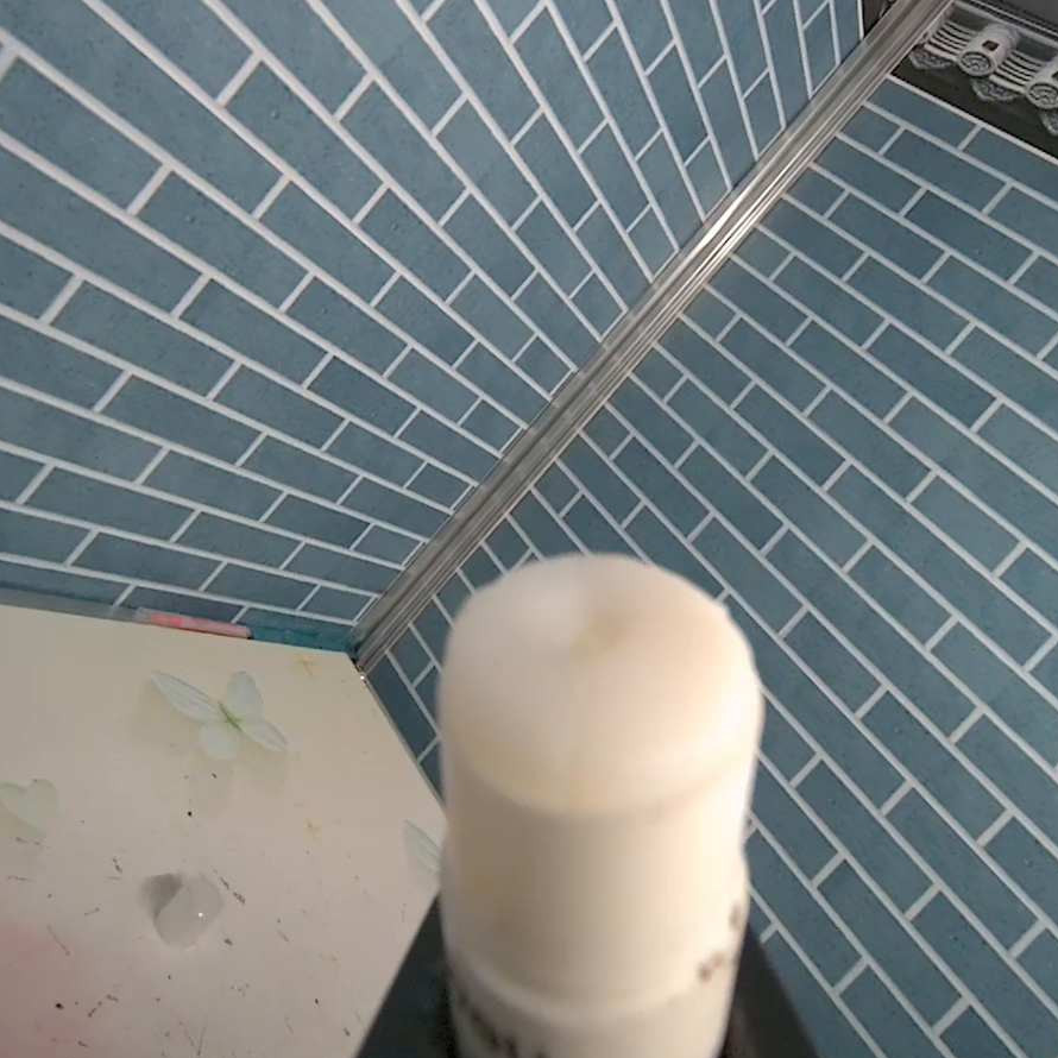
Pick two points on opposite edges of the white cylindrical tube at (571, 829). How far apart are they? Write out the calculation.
True size ≈ 2.1 cm
Opposite edges: (447, 829), (743, 829)
Apparent size = 743 - 447 = 296 px
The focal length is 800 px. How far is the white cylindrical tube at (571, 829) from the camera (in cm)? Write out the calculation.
Depth = focal length · true size / apparent size = 800 · 2.1 / 296 = 5.7 cm
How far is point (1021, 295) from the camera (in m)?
0.734
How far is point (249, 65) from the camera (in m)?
0.470
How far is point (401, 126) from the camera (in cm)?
55.7
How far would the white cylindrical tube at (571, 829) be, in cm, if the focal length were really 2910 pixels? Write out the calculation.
Depth = focal length · true size / apparent size = 2910 · 2.1 / 296 = 20.6 cm
